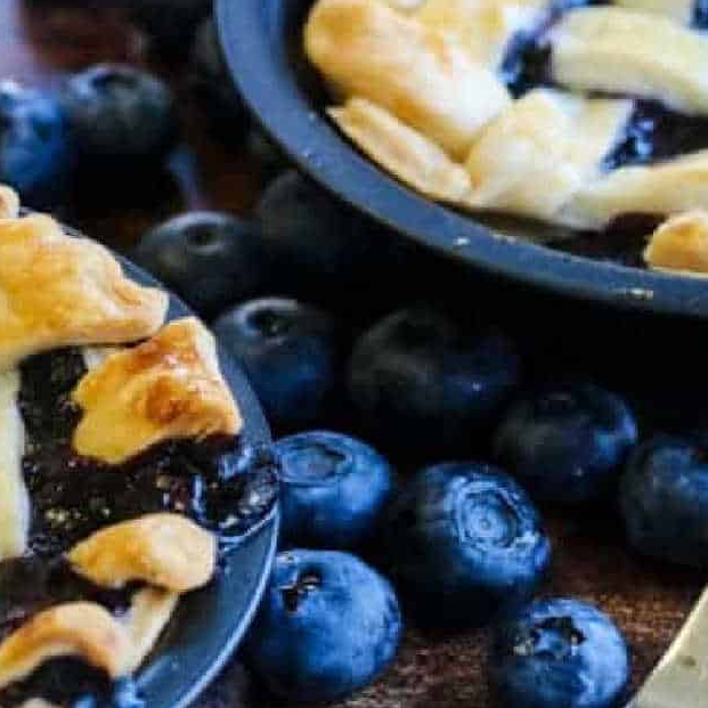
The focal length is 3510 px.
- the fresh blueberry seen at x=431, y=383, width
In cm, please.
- It's about 1.6 cm across.
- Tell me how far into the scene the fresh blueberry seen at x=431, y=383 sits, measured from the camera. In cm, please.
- It's roughly 38.6 cm from the lens.
